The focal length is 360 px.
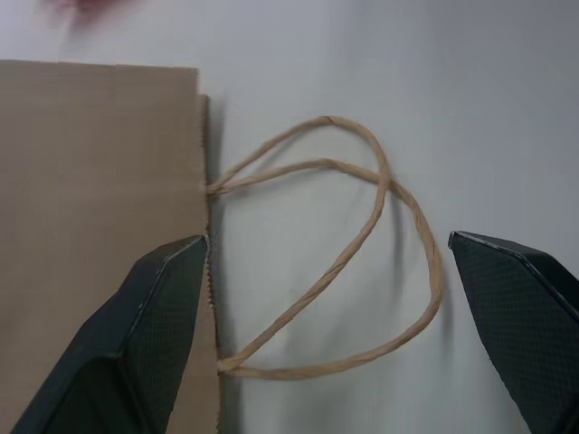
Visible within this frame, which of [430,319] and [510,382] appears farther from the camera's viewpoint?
[430,319]

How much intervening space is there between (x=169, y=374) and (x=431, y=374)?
87 millimetres

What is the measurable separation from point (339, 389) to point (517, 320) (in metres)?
0.070

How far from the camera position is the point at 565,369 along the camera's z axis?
6.1 centimetres

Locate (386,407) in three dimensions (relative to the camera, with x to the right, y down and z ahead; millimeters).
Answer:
(33, 64, 118)

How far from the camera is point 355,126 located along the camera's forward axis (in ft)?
0.519

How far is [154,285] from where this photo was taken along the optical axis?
0.067 meters

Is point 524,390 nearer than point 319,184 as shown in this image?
Yes

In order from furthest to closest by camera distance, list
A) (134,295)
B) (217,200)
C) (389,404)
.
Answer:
(217,200) > (389,404) > (134,295)

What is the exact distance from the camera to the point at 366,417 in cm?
11.9

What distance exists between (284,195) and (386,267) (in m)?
0.054

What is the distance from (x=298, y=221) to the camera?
0.499ft

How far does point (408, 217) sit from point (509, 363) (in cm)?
7.1

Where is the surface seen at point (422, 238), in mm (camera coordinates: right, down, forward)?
(51, 7, 134)

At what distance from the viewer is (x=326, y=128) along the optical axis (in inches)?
6.48

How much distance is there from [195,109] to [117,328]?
0.131 meters

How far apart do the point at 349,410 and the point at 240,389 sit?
0.132 feet

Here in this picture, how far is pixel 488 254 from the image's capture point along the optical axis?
85mm

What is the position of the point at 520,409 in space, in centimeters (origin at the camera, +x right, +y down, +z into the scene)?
(4.9, 4.0, 7.3)

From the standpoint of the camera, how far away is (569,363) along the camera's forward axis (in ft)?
0.198

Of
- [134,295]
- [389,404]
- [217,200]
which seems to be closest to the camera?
[134,295]

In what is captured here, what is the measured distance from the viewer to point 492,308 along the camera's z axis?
0.082 meters

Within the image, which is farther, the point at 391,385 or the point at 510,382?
the point at 391,385
